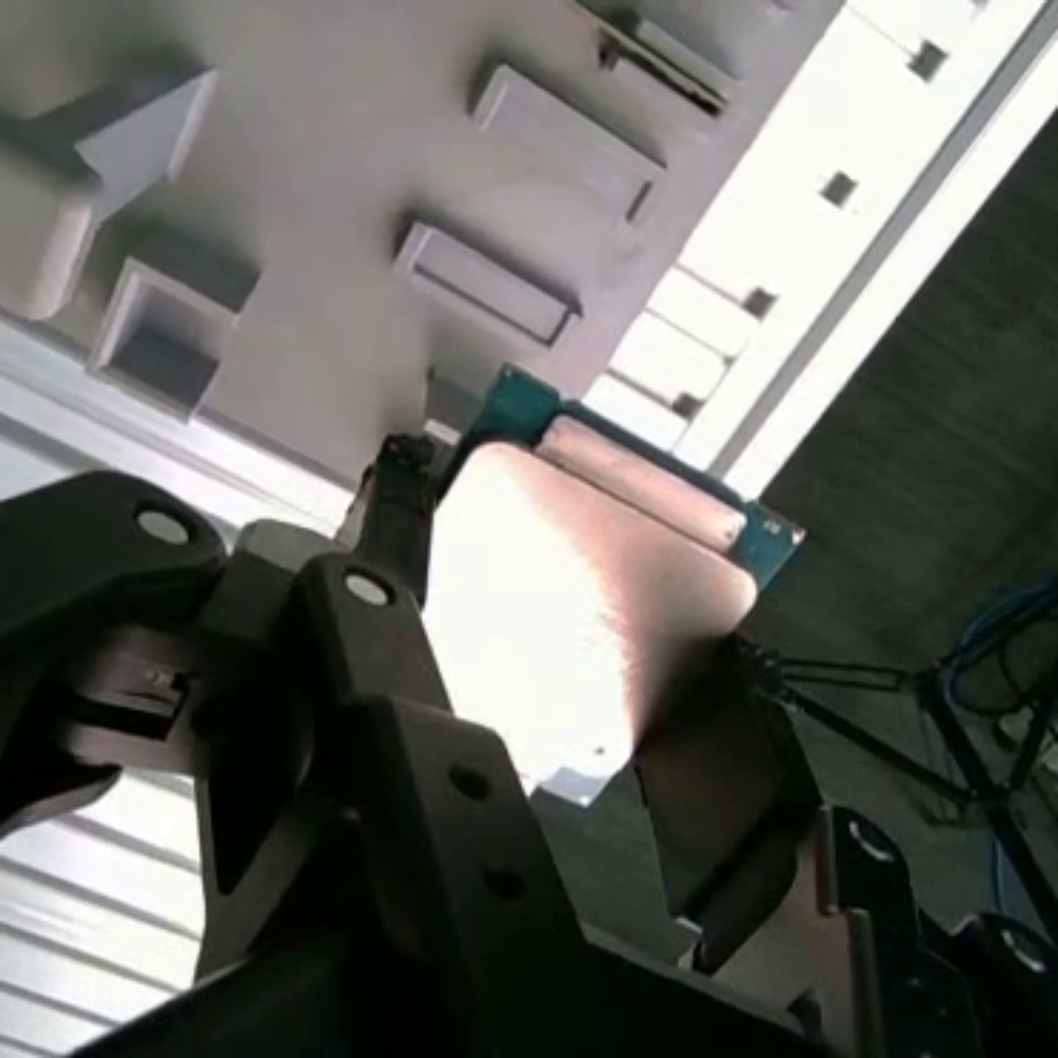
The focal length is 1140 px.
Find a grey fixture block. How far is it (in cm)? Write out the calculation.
Location: (443, 266)
Edge pixels: (403, 245), (561, 336)
Size in pixels = √((561 - 403)² + (336 - 245)²) = 182 px
Actual size ≈ 5.5 cm
Depth = focal length × actual size / size in pixels = 1140 × 5.5 / 182 = 34.5 cm
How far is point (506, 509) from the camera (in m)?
0.136
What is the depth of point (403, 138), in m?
0.325
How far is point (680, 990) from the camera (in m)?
0.087
